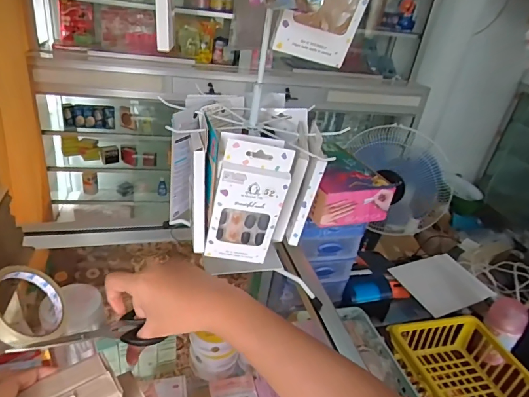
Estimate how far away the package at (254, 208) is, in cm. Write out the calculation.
Opposite edges: (261, 143), (236, 260)
Physical size ≈ 12.5 cm
Size in the image = sqrt((261 - 236)^2 + (260 - 143)^2) = 120 px
Focal length ≈ 380 px
Depth = focal length * physical size / size in the image = 380 * 12.5 / 120 = 39.6 cm
